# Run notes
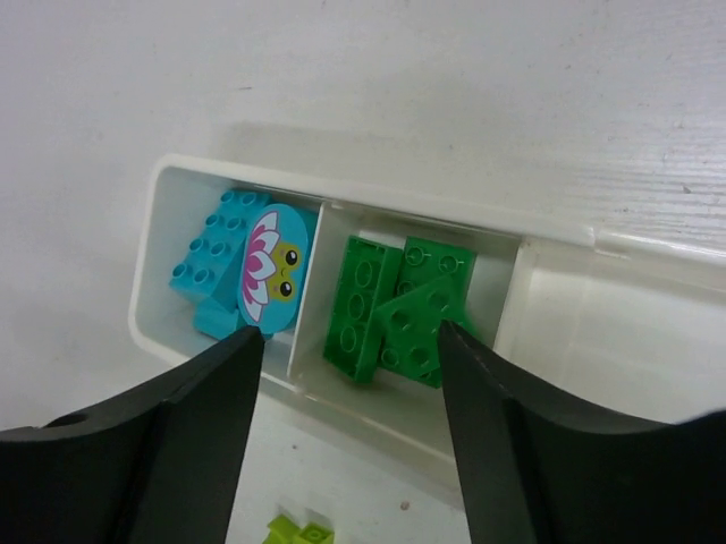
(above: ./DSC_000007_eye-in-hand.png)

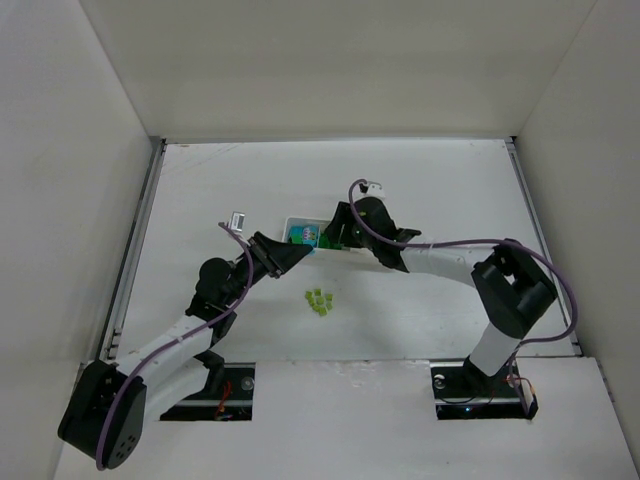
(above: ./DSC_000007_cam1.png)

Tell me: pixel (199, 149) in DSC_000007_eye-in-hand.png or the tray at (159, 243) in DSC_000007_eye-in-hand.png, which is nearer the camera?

the tray at (159, 243) in DSC_000007_eye-in-hand.png

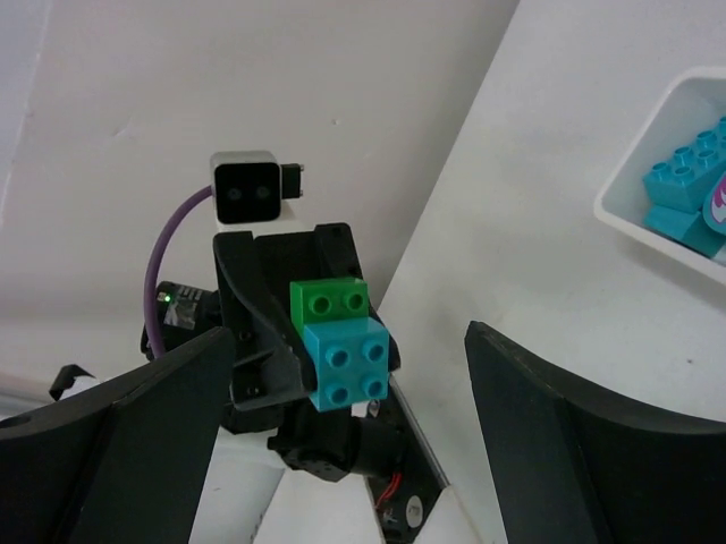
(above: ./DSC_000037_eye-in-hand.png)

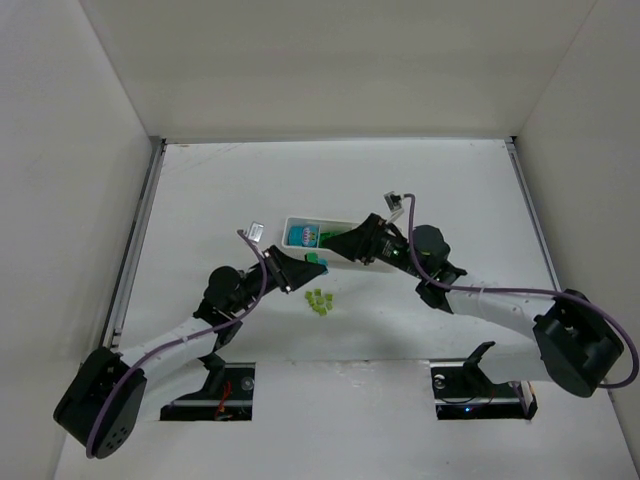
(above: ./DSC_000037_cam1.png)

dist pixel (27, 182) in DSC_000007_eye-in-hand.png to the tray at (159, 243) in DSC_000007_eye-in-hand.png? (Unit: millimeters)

268 millimetres

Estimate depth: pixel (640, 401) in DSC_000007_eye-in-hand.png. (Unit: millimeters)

173 millimetres

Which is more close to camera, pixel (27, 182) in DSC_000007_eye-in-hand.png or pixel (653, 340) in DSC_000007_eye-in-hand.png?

pixel (653, 340) in DSC_000007_eye-in-hand.png

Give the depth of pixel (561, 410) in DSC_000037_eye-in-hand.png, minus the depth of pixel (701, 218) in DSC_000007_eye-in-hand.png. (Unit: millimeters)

-87 millimetres

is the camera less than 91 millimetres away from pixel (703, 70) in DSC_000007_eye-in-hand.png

no

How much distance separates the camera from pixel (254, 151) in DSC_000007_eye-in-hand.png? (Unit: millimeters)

269 millimetres

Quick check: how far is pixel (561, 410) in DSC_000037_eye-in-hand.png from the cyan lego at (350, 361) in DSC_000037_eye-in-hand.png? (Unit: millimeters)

110 millimetres

